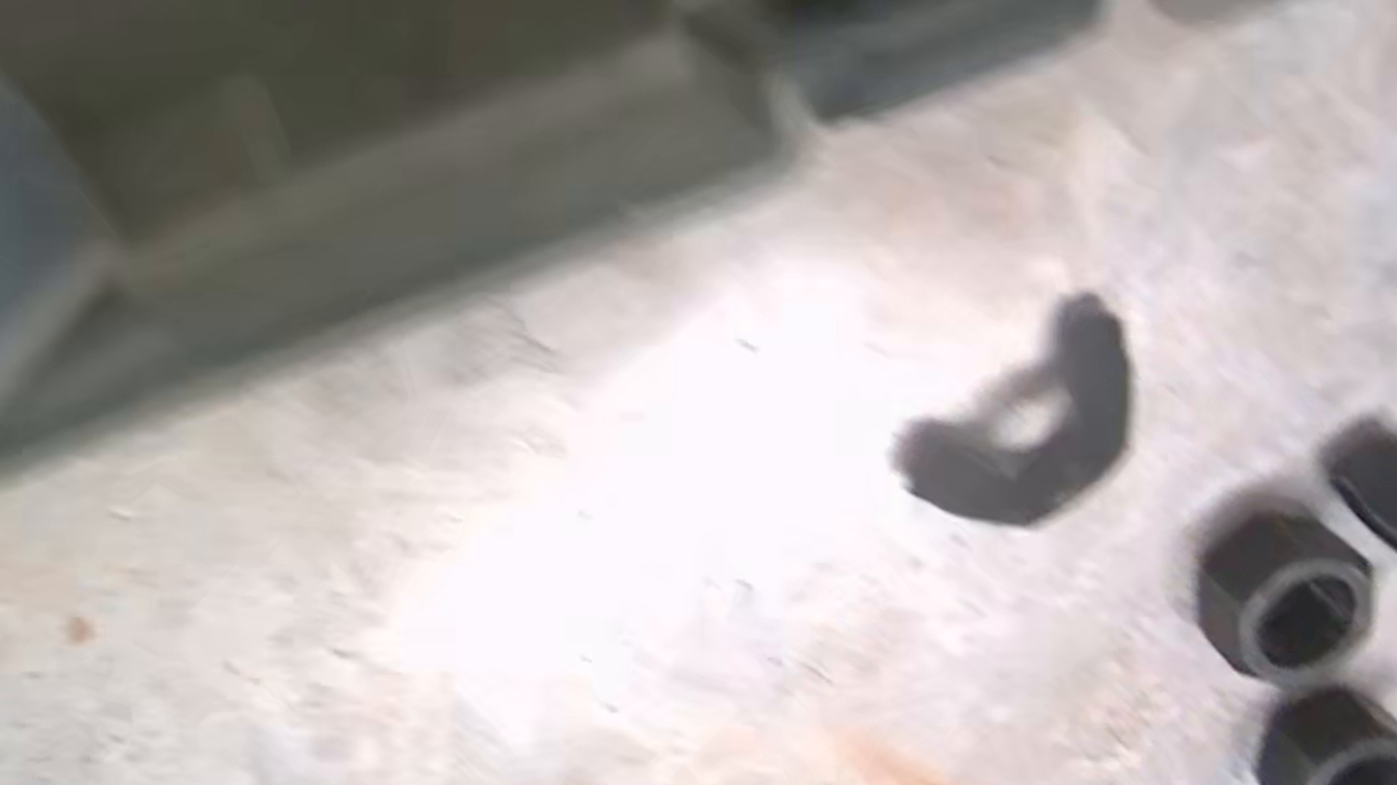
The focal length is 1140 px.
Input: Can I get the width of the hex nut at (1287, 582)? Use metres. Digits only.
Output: 0.026
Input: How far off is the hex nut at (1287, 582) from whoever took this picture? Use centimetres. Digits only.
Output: 16.8
